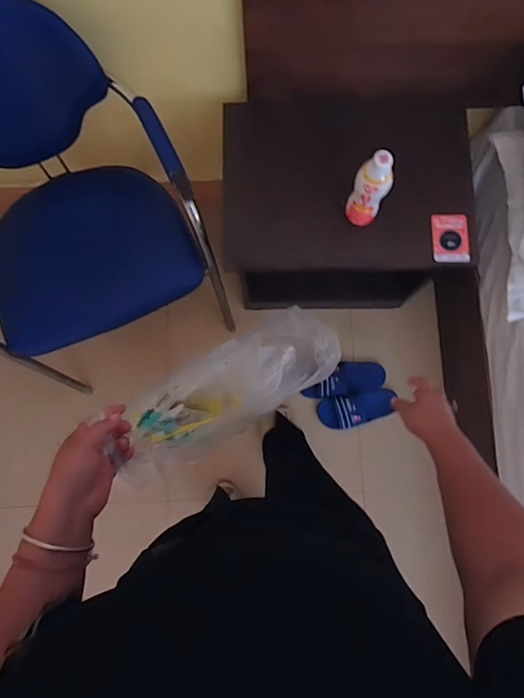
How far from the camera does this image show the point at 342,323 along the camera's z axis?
1.325 metres

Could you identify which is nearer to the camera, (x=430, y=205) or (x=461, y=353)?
(x=430, y=205)

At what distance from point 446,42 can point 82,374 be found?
3.845 ft

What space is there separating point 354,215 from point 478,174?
1.481 feet

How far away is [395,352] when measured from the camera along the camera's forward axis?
4.418 ft

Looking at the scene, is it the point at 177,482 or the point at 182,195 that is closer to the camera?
the point at 182,195

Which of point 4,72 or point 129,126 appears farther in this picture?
point 129,126

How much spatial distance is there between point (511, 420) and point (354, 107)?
77.4 centimetres

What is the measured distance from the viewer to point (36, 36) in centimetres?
80.5

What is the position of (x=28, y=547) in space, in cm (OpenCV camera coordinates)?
(-21.8, 18.5, 40.3)

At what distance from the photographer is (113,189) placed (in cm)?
101.4

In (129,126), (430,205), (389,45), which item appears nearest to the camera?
(389,45)

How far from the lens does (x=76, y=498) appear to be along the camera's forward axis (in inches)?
17.12

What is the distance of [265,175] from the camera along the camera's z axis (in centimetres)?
88.4

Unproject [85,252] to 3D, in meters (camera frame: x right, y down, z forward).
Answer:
(-0.407, -0.222, 0.996)

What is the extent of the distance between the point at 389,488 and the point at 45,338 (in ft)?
3.286

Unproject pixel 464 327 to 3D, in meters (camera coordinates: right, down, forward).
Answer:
(0.576, -0.060, 1.225)

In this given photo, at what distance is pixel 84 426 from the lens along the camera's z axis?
500mm

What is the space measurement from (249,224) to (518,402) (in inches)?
28.53

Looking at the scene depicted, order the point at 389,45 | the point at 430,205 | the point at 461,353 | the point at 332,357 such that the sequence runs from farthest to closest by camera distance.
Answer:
the point at 461,353 > the point at 430,205 > the point at 389,45 > the point at 332,357

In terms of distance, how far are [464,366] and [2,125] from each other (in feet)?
4.159

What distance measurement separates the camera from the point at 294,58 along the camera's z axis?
79.2 centimetres

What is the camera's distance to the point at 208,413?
922 mm
